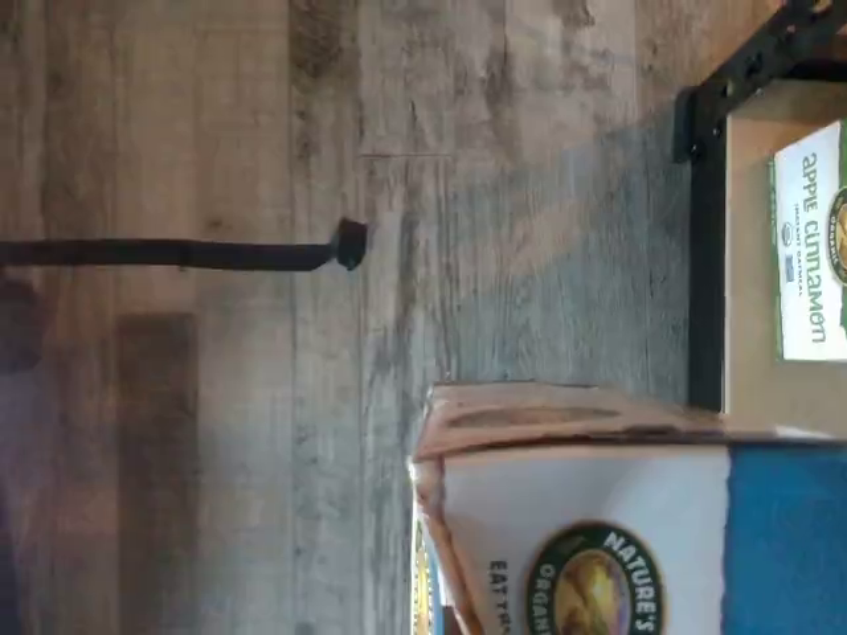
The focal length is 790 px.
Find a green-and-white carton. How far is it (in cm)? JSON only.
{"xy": [810, 168], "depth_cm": 43.5}
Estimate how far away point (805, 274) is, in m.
0.44
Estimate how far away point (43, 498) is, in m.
0.56
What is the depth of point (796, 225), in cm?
45.2
